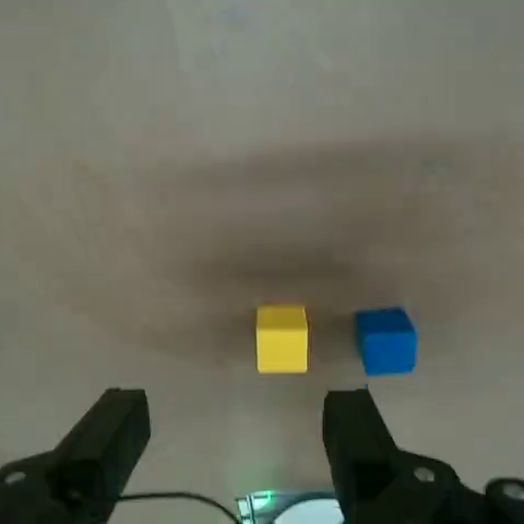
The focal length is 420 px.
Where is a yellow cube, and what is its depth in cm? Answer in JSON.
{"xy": [281, 324], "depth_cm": 41.5}
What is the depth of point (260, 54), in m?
0.351
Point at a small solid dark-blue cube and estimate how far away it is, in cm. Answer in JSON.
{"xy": [385, 332], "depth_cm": 40.8}
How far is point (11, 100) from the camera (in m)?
0.368
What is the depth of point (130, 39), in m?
0.347
